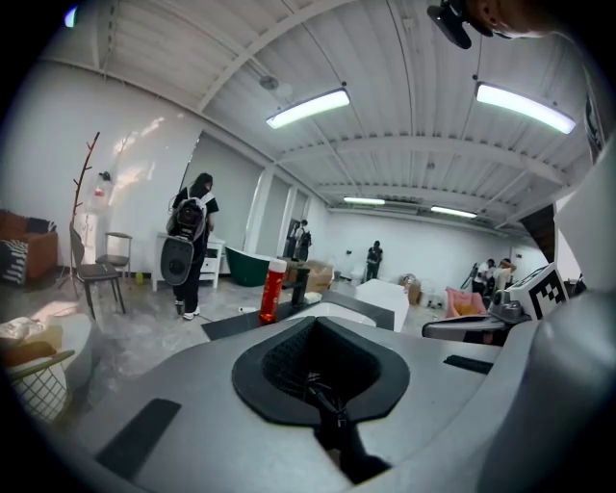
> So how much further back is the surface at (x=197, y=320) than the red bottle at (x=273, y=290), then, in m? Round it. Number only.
0.8
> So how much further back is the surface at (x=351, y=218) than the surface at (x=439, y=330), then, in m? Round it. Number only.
4.9
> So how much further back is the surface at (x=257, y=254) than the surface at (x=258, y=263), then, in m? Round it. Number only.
0.8
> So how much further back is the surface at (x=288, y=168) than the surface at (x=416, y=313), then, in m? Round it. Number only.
0.6
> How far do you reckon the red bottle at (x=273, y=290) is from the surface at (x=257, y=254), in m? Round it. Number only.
3.2
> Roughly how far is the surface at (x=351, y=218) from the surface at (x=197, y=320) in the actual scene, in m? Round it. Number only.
4.9
